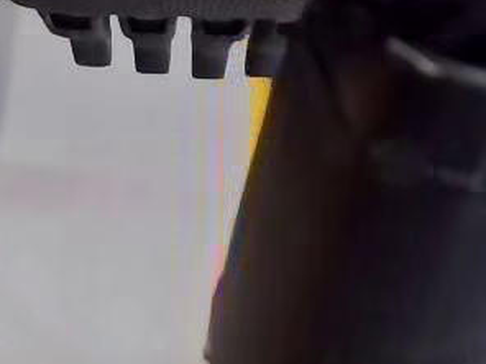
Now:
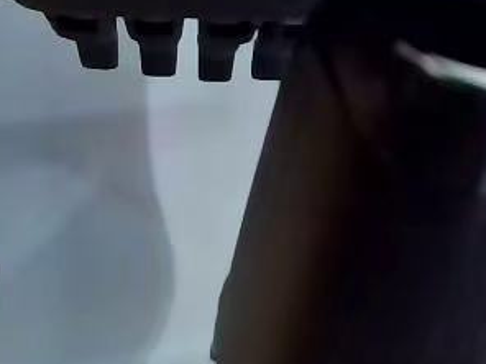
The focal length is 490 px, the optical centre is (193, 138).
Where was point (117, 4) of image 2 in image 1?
on the gripper
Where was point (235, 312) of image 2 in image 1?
on the gripper
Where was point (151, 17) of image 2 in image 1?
on the gripper
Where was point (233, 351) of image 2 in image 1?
on the gripper
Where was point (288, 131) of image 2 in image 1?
on the gripper
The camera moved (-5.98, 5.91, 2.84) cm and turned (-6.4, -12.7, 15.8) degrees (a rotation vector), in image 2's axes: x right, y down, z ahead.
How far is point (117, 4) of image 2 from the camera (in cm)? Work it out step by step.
In image 1: it moves with the camera, so can't triangulate
Depth ≈ 6.9 cm
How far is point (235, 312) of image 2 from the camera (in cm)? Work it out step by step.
In image 1: it moves with the camera, so can't triangulate
Depth ≈ 6.8 cm
